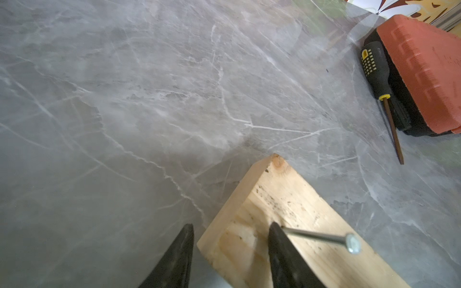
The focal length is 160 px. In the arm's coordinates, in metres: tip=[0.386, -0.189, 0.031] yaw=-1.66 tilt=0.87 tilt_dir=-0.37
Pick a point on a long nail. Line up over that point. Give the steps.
Long nail: at (316, 236)
Spot straight below the gripper: (229, 233)
Gap right in the image ≈ 0.034 m
Gap up in the image ≈ 0.001 m
Image right, in the arm's axes = (cos(yaw), sin(yaw)) = (cos(-1.66), sin(-1.66)) = (-0.089, -0.996)
Image up, in the arm's axes = (-sin(yaw), cos(yaw)) = (0.996, -0.089)
Move = gap right × image right + gap up × image up = 0.034 × (-0.089, -0.996) + 0.001 × (0.996, -0.089) = (-0.002, -0.034) m
Goal = tip + move = (0.386, -0.189) + (-0.002, -0.034) = (0.384, -0.223) m
Distance to move = √((-0.002)² + (-0.034)²) = 0.034 m
Lined up before moving (within 0.02 m)? 0.034 ≥ 0.02, so no
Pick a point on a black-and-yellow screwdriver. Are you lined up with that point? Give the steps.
Black-and-yellow screwdriver: at (376, 72)
Spot straight below the gripper: (229, 233)
Gap right in the image ≈ 0.255 m
Gap up in the image ≈ 0.202 m
Image right, in the arm's axes = (cos(yaw), sin(yaw)) = (cos(-1.66), sin(-1.66)) = (-0.089, -0.996)
Image up, in the arm's axes = (-sin(yaw), cos(yaw)) = (0.996, -0.089)
Move = gap right × image right + gap up × image up = 0.255 × (-0.089, -0.996) + 0.202 × (0.996, -0.089) = (0.178, -0.272) m
Goal = tip + move = (0.386, -0.189) + (0.178, -0.272) = (0.564, -0.461) m
Distance to move = √(0.178² + (-0.272)²) = 0.325 m
Lined up (within 0.02 m)? 0.325 ≥ 0.02, so no
